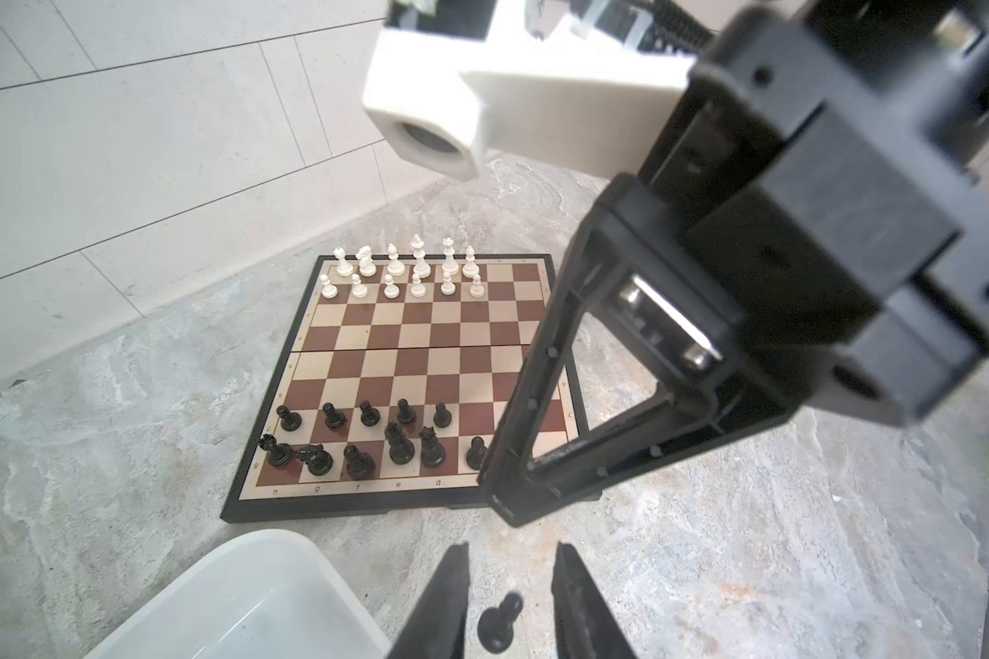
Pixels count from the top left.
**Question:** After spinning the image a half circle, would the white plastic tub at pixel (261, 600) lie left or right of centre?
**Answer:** Right.

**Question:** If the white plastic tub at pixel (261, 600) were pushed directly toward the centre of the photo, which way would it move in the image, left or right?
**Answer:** Right.

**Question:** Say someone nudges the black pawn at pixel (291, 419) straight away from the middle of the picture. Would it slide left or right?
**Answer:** Left.

